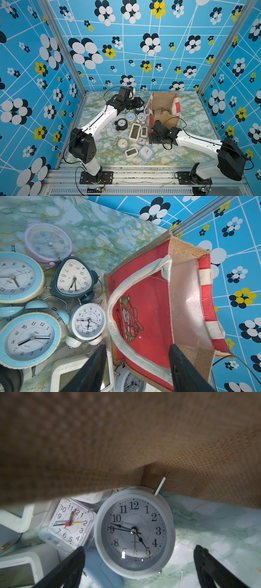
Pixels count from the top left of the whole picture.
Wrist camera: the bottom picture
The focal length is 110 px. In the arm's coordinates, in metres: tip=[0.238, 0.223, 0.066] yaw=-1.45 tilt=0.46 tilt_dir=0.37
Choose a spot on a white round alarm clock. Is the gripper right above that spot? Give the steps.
White round alarm clock: pixel (134, 531)
Spot straight below the gripper: (137, 542)
Gap right in the picture ≈ -0.004 m
Gap up in the picture ≈ 0.011 m
Picture right, in the arm's axes = (cos(yaw), sin(yaw)) = (cos(-1.45), sin(-1.45)) = (0.121, -0.993)
Picture up, in the arm's axes = (-sin(yaw), cos(yaw)) = (0.993, 0.121)
Move = gap right × picture right + gap up × picture up = -0.004 × (0.121, -0.993) + 0.011 × (0.993, 0.121) = (0.010, 0.005) m
Target = tip + move = (0.238, 0.223) + (0.010, 0.005) = (0.248, 0.228) m
Length of the move = √(0.010² + 0.005²) = 0.011 m
Lined up (within 0.02 m)? 0.011 < 0.02, so yes
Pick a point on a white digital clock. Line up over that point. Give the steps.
White digital clock: pixel (14, 574)
Spot straight below the gripper: (137, 542)
Gap right in the picture ≈ -0.168 m
Gap up in the picture ≈ -0.056 m
Picture right, in the arm's axes = (cos(yaw), sin(yaw)) = (cos(-1.45), sin(-1.45)) = (0.121, -0.993)
Picture up, in the arm's axes = (-sin(yaw), cos(yaw)) = (0.993, 0.121)
Move = gap right × picture right + gap up × picture up = -0.168 × (0.121, -0.993) + (-0.056) × (0.993, 0.121) = (-0.076, 0.160) m
Target = tip + move = (0.238, 0.223) + (-0.076, 0.160) = (0.162, 0.383) m
Length of the move = √((-0.076)² + 0.160²) = 0.177 m
Lined up before the move (within 0.02 m)? 0.177 ≥ 0.02, so no
